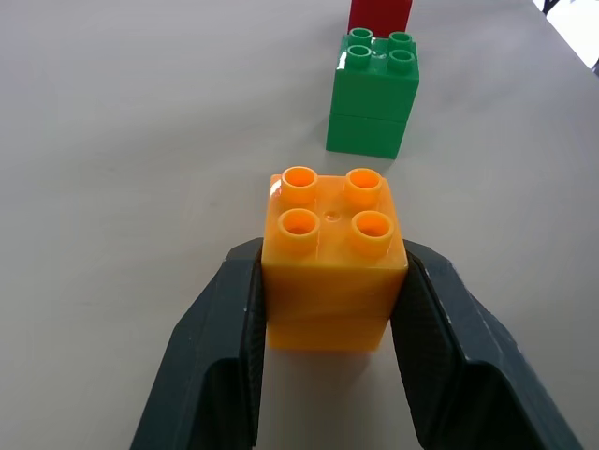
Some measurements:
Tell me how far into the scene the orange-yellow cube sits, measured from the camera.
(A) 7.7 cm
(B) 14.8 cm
A
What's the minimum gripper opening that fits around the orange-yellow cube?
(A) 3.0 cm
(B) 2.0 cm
A
